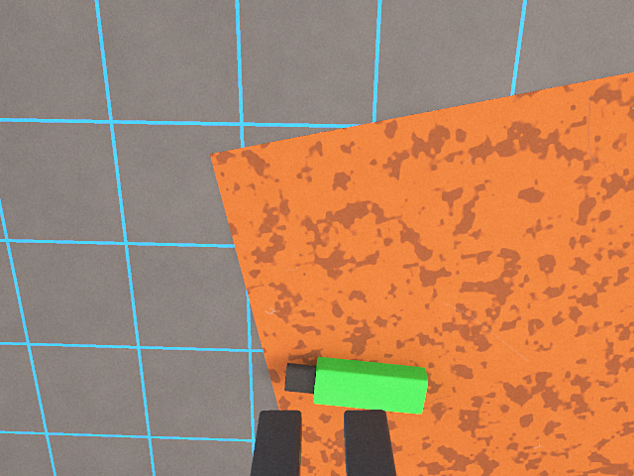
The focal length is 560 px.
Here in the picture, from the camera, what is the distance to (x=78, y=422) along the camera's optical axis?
8.18 inches

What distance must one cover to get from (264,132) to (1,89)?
7.8 cm

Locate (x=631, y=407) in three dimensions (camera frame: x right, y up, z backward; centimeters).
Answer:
(11.0, -5.9, -19.6)

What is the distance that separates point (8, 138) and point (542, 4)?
0.521ft

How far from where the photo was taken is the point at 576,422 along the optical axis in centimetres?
20.0

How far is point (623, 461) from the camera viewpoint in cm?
20.5

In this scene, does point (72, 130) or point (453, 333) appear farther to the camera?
point (453, 333)

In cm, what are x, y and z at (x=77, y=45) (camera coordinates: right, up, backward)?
(-6.8, 5.5, -15.9)

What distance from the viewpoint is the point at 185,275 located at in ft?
0.604

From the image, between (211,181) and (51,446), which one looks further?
(51,446)

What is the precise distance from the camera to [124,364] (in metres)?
0.198

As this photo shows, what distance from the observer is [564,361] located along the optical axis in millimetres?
191

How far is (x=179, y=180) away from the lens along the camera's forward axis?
17.2 centimetres

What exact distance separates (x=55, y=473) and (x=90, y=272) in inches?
3.56

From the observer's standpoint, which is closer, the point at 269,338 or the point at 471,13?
the point at 471,13

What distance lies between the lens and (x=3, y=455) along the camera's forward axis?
21.5cm

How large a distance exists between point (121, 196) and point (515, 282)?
128mm
